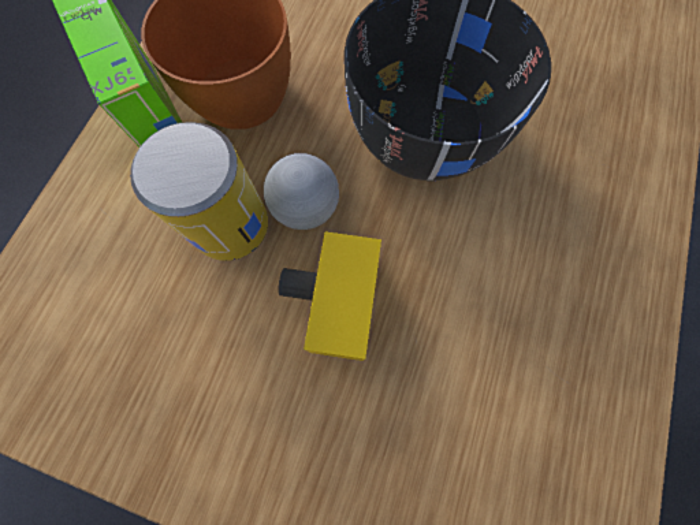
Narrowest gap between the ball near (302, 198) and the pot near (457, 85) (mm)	40 mm
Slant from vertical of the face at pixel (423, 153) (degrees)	2 degrees
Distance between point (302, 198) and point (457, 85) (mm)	226 mm
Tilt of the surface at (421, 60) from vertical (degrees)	24 degrees
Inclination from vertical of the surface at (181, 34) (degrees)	9 degrees
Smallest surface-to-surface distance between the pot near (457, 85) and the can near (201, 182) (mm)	102 mm
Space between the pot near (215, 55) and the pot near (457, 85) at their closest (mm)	56 mm
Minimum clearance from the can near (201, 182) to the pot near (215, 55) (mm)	54 mm
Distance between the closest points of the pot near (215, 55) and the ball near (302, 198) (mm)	62 mm
